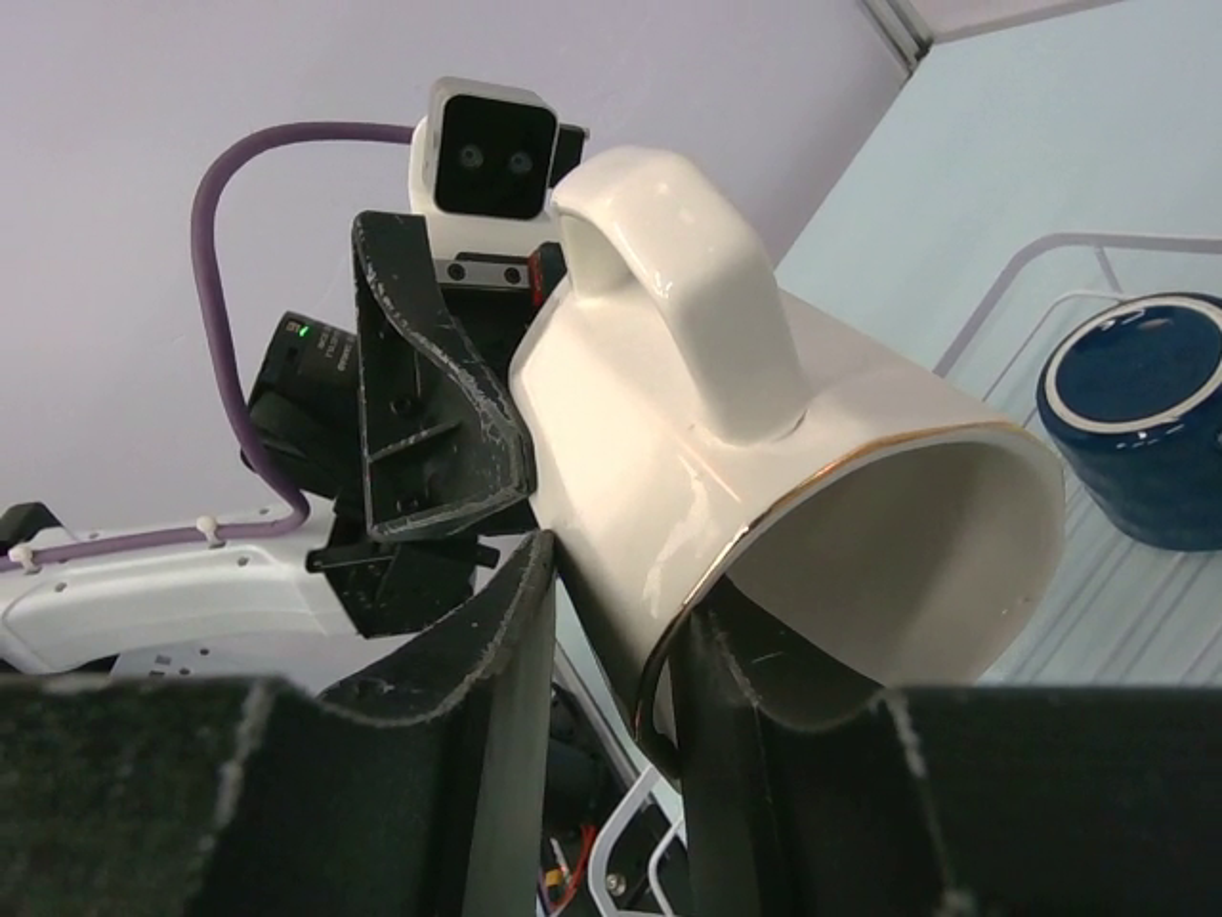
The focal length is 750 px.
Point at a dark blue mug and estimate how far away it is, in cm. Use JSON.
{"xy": [1131, 386], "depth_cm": 30.5}
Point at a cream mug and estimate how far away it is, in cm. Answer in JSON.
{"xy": [722, 430], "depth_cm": 12.0}
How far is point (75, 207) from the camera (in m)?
0.598
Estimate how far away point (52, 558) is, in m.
0.375
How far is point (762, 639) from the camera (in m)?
0.091
